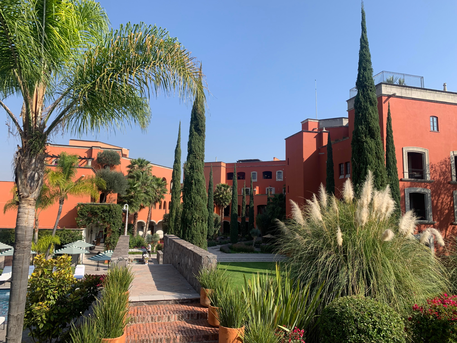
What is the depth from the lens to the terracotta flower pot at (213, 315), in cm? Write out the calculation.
Edge pixels: (212, 306), (213, 325)
Physical size across the line of sight ~ 31.3 cm
Apparent size = sqrt((213 - 212)**2 + (325 - 306)**2) = 19 px
Focal length ~ 300 px
Distance from the camera = focal length * physical size / apparent size = 300 * 31.3 / 19 = 494.2 cm
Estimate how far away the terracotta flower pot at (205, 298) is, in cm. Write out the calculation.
Edge pixels: (205, 288), (204, 306)
Physical size across the line of sight ~ 31.4 cm
Apparent size = sqrt((205 - 204)**2 + (306 - 288)**2) = 18 px
Distance from the camera = focal length * physical size / apparent size = 300 * 31.4 / 18 = 523.3 cm
